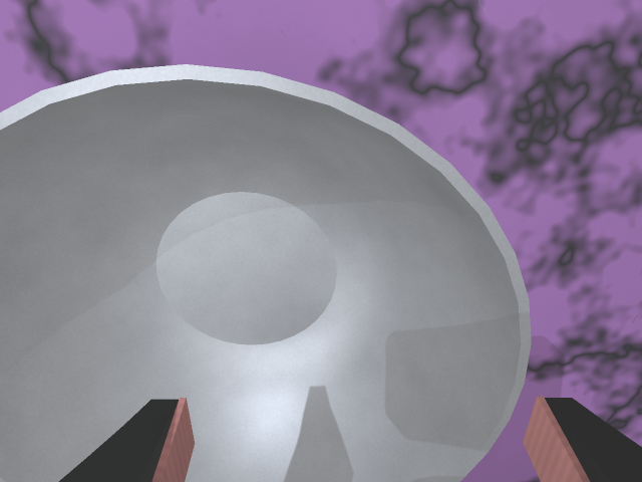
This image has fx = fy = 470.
The spot at pixel column 500, row 416 or the spot at pixel column 635, row 202, which one's closer? The spot at pixel column 500, row 416
Depth reading at the bowl at pixel column 248, row 282? No need to be exact. 20 centimetres
If you measured from the camera, would the spot at pixel column 206, row 199 or the spot at pixel column 469, row 217 be closer? The spot at pixel column 469, row 217
Along the viewing direction, how far away is the spot at pixel column 260, row 338? No need to be exact. 21 centimetres
Which has the lower depth value, the spot at pixel column 474, row 91 or the spot at pixel column 325, row 101? The spot at pixel column 325, row 101
In three-dimensional space, how far apart are the spot at pixel column 206, row 199 and the bowl at pixel column 248, row 282? No need to be exact. 4 centimetres
Estimate, in the real 3D scene, the distance from the spot at pixel column 469, row 217 to the spot at pixel column 635, row 202. No need to be exact. 11 centimetres
